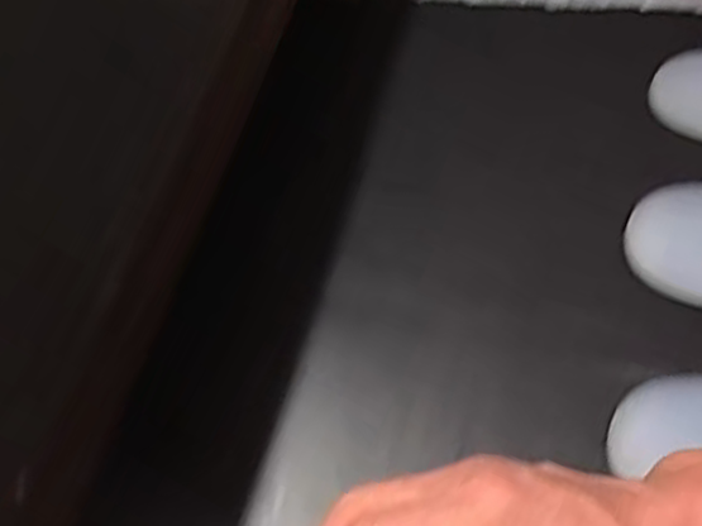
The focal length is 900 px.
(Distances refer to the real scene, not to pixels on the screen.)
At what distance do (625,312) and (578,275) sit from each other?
34 mm

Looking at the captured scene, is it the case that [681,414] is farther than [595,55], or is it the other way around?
[595,55]

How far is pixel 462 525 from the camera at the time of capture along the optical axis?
29.5 cm

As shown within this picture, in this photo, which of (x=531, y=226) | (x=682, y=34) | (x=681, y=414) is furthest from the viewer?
(x=682, y=34)

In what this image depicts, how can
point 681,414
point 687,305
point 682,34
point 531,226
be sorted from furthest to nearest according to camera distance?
point 682,34 > point 531,226 > point 687,305 > point 681,414

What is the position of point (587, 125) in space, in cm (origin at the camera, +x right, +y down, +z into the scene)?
(14.2, -8.2, 54.0)

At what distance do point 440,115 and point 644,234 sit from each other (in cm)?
15.1

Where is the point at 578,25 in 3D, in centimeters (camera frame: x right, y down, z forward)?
(14.8, -15.4, 58.4)

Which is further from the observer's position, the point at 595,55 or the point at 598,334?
the point at 595,55

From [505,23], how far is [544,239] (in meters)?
0.175

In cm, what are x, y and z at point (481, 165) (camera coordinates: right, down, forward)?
(7.8, -5.9, 53.8)

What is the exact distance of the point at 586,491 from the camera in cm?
31.2

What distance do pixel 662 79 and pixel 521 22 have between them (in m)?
0.104

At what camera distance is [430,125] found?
0.558 metres

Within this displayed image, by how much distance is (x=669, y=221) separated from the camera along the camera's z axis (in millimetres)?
478

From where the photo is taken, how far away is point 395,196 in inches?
20.99

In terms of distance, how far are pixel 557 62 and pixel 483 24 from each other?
6.3cm

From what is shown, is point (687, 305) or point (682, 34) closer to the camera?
point (687, 305)

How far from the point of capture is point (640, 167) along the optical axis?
0.514 metres

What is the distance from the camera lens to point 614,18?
0.584 metres

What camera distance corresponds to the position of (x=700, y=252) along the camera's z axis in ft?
1.525

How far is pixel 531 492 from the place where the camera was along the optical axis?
304 mm

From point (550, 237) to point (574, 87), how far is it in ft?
0.366
